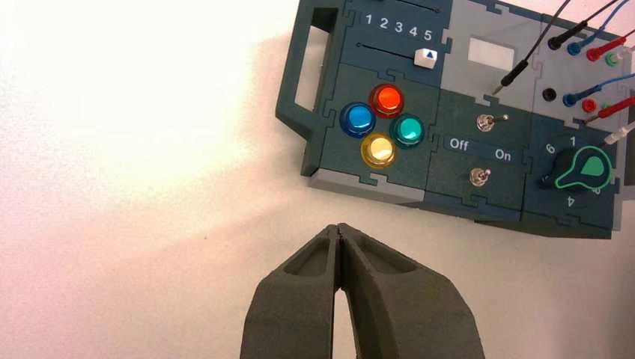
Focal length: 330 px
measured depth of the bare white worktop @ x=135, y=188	33.6 centimeters
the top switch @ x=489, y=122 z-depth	31.0 centimeters
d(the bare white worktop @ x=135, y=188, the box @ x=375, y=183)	24.5 centimeters
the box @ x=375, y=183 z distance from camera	29.0 centimeters
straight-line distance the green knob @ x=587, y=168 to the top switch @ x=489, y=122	9.8 centimeters
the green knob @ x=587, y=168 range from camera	29.9 centimeters
